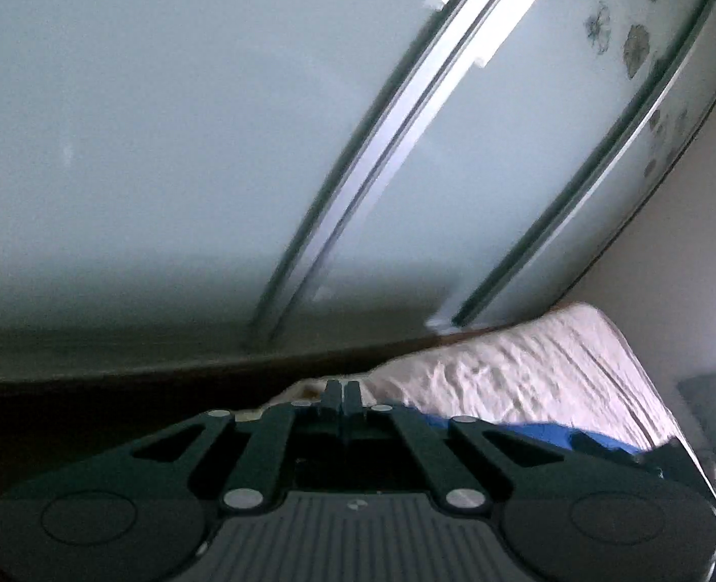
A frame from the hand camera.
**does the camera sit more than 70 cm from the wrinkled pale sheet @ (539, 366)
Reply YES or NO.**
NO

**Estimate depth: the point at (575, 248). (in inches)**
Estimated at 50.2 in.

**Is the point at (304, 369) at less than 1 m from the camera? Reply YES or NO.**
YES

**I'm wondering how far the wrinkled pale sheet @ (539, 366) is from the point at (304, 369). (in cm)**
Somewhere around 50.4 cm.

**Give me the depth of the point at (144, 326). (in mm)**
Depth: 513 mm.

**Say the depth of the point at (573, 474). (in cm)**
The camera is 6.3 cm from the point at (573, 474).

